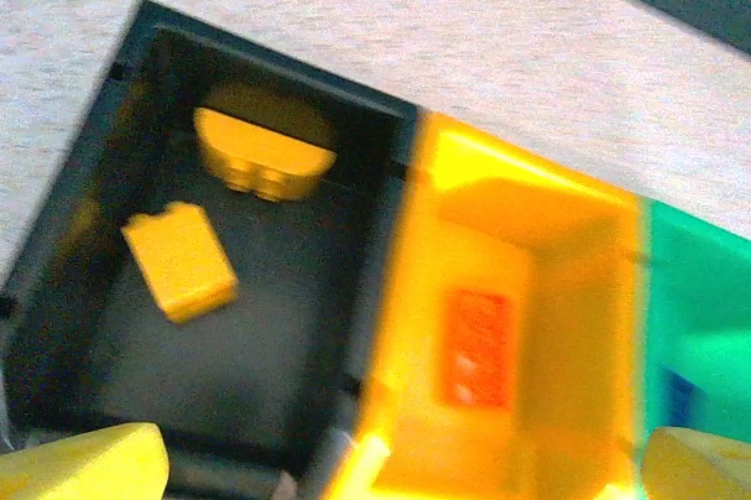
**Question:** If the image were rotated a full 360 degrees, which side would the blue brick at 674,392 be on, right or left? Answer in JSON.
**Answer:** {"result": "right"}

**Question:** After spinning the image half a turn, is the blue brick at 674,392 on the left-hand side? Answer in JSON.
**Answer:** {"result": "yes"}

